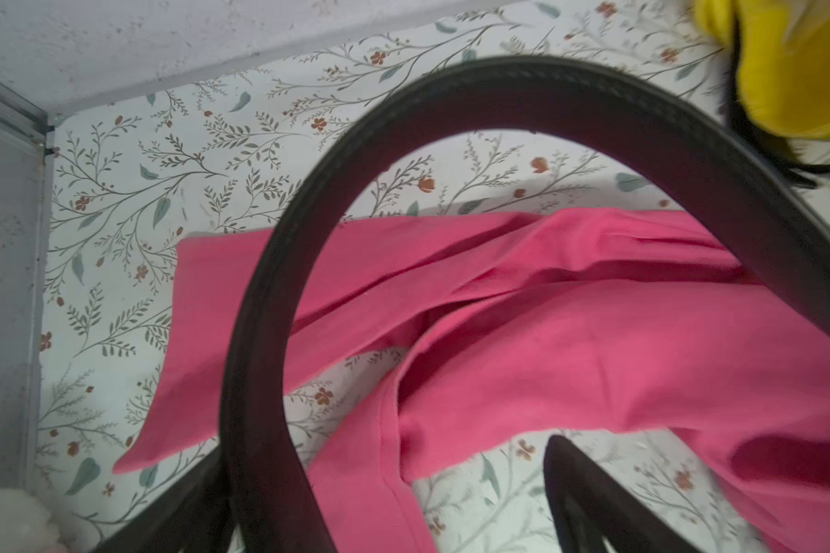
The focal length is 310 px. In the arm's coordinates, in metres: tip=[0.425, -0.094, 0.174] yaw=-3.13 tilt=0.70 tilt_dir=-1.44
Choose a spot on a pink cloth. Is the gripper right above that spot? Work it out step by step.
Pink cloth: pixel (578, 337)
Spot straight below the gripper: (417, 400)
Offset right in the image ≈ 0.104 m
Offset up in the image ≈ 0.036 m
Image right, in the arm's axes = (cos(yaw), sin(yaw)) = (cos(-3.13), sin(-3.13)) = (-1.000, -0.012)
Image up, in the arm's axes = (-sin(yaw), cos(yaw)) = (0.012, -1.000)
Move = offset right · image right + offset up · image up = 0.104 · (-1.000, -0.012) + 0.036 · (0.012, -1.000) = (-0.104, -0.037) m
New position = tip + move = (0.425, -0.094) + (-0.104, -0.037) = (0.321, -0.131) m
Length of the move = √((-0.104)² + (-0.037)²) = 0.110 m
Lined up (within 0.02 m)? 0.110 ≥ 0.02, so no
